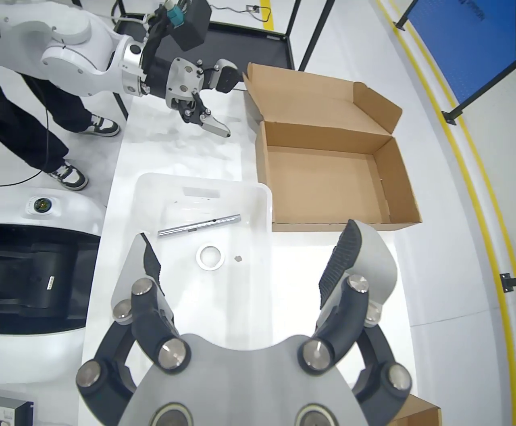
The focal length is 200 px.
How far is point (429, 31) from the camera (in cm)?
129.5
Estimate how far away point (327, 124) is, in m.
0.412
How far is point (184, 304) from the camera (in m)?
0.315
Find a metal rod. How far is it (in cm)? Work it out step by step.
Position in the image: (199, 226)
Edge pixels: (157, 234), (240, 217)
Apparent size = sqrt((240 - 157)^2 + (234 - 217)^2) = 85 px
Real size: about 14.7 cm
Depth = focal length * real size / apparent size = 200 * 14.7 / 85 = 34.6 cm
